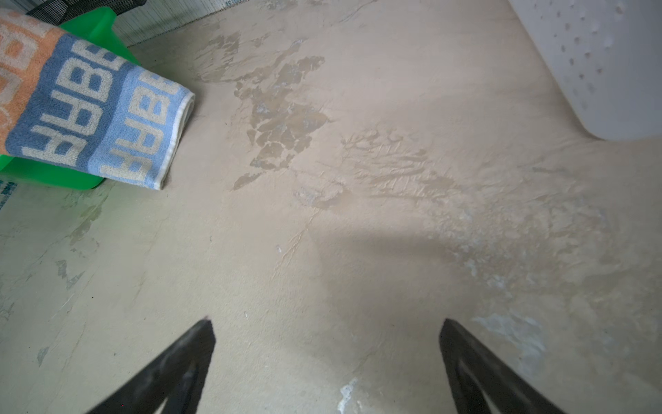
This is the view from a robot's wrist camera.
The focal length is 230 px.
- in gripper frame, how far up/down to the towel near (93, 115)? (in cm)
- It's 5.3 centimetres up.
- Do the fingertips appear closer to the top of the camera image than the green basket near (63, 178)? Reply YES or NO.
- NO.
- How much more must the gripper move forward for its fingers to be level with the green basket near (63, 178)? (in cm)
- The green basket near (63, 178): 22.6 centimetres.
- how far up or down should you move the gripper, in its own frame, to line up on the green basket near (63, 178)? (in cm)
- Shift 2.1 centimetres down.
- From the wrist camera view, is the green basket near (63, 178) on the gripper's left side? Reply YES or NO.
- YES.
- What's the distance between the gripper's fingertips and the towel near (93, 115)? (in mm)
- About 347 millimetres straight-line.
